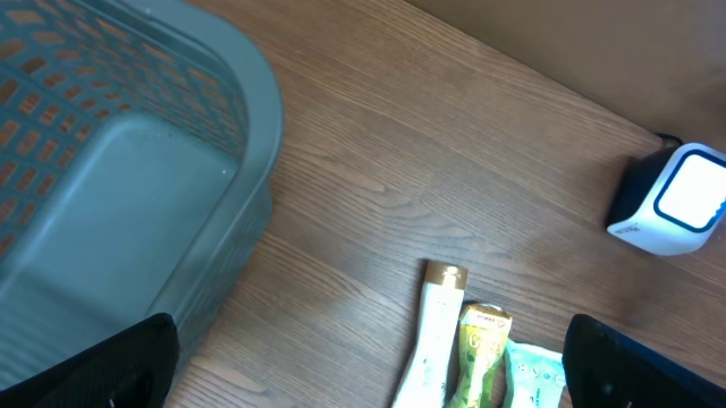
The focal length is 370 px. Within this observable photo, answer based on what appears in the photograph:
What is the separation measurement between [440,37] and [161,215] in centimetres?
43.8

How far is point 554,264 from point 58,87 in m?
0.594

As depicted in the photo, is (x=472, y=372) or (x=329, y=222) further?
(x=329, y=222)

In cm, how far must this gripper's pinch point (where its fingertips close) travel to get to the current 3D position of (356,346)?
38.2

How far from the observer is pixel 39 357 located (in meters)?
0.398

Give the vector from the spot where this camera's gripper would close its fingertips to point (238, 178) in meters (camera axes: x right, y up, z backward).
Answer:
(-0.064, 0.048, -0.096)

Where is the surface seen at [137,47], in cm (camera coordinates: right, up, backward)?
(-15.8, 11.1, -25.5)

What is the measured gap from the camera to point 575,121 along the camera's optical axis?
51.6 centimetres

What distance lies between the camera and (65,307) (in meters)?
0.406

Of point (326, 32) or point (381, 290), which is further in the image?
point (326, 32)

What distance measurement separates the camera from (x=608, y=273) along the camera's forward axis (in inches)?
19.08

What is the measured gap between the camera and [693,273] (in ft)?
1.614

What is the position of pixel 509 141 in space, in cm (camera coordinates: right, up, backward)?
(20.0, 8.9, -50.5)

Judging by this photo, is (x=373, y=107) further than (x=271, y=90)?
Yes

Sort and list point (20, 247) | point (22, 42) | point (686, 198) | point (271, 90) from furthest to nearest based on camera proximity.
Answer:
point (686, 198) → point (20, 247) → point (22, 42) → point (271, 90)

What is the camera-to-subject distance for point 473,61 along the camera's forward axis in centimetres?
52.0

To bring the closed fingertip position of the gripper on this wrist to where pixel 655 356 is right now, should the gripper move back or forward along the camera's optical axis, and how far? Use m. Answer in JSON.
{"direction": "back", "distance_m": 0.028}

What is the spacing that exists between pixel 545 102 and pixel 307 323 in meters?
0.440

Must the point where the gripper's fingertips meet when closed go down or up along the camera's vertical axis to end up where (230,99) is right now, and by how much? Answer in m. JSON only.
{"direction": "up", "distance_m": 0.105}

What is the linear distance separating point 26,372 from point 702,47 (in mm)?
807

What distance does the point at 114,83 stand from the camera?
14.66 inches

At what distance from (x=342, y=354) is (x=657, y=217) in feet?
1.350

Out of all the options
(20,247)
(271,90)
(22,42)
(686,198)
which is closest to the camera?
(271,90)

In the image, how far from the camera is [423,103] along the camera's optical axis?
50.6 cm

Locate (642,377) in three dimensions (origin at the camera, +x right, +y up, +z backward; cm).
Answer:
(4.9, -3.1, -6.5)

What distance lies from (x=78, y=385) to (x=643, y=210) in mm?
535

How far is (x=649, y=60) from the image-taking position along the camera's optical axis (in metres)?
0.432
